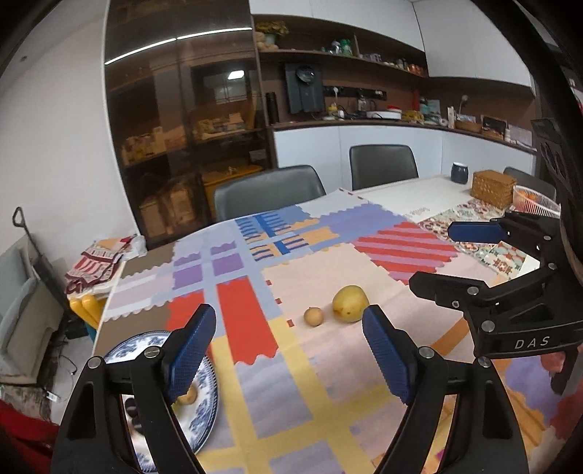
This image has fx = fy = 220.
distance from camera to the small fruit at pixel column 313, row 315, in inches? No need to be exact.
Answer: Estimated at 11 inches.
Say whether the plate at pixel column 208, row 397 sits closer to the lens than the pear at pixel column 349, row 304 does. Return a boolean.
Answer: true
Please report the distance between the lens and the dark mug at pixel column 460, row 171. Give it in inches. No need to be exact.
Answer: I'd estimate 29 inches.
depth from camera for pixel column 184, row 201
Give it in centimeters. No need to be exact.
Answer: Estimated at 119 centimeters.
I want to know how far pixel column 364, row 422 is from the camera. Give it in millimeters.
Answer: That's 165 millimeters.
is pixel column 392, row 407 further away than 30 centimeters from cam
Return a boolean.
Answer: false
